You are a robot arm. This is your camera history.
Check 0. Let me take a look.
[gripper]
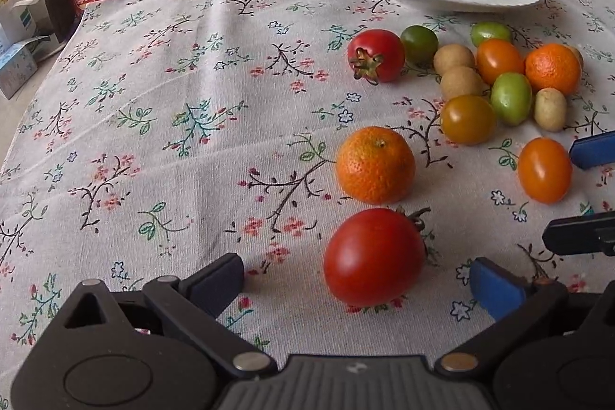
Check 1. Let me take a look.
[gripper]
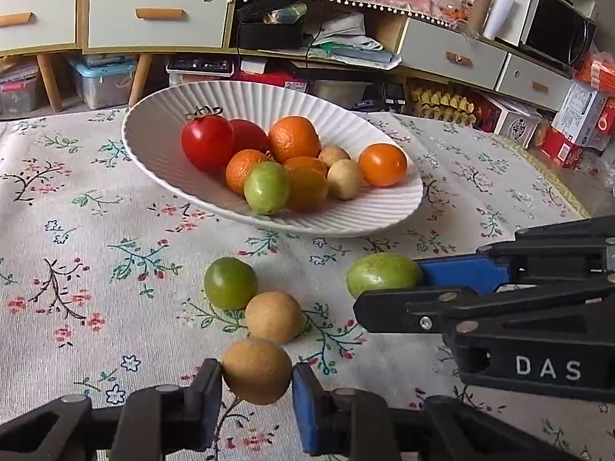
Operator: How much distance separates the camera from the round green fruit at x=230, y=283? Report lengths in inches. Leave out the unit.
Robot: 8.4
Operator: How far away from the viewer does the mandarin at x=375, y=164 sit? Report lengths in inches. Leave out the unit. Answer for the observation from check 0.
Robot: 5.9
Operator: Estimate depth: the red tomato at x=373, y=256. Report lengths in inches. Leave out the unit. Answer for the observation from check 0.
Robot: 4.7
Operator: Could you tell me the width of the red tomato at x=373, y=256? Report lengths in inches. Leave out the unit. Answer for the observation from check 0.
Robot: 1.5
